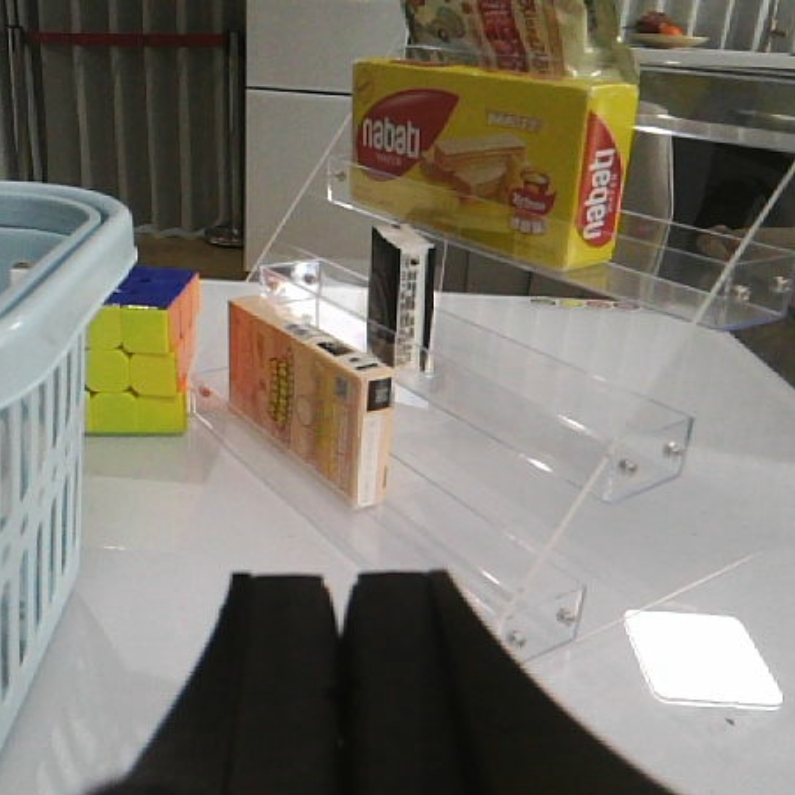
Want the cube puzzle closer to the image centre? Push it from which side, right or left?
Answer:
Left
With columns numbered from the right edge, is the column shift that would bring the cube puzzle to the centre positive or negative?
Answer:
Negative
